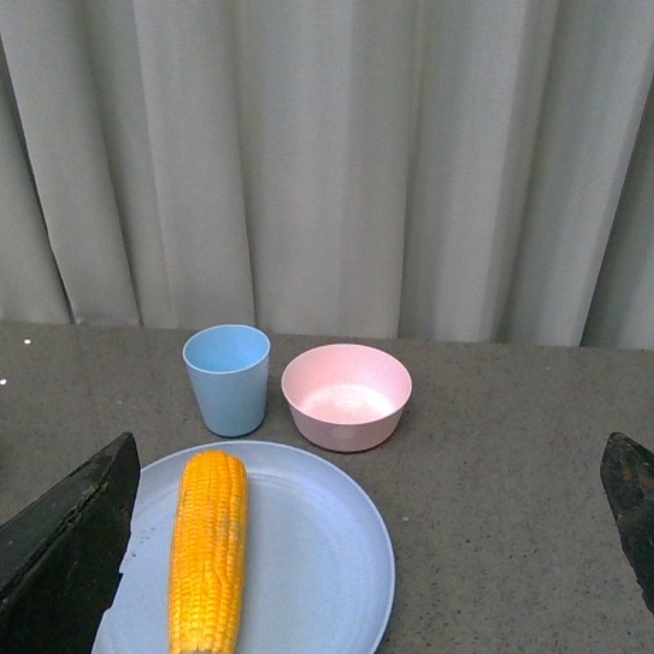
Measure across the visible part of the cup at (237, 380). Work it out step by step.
True size ≈ 6.7 cm
Edge pixels: (190, 380), (267, 380)
Size in pixels = 267 − 190 = 77 px
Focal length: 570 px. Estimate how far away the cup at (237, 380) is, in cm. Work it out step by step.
Depth = focal length × true size / size in pixels = 570 × 6.7 / 77 = 49.6 cm
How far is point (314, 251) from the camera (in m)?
0.62
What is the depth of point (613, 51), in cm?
50.6
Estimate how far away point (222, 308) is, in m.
0.67
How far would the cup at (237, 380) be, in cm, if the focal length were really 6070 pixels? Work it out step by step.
Depth = focal length × true size / size in pixels = 6070 × 6.7 / 77 = 528.2 cm
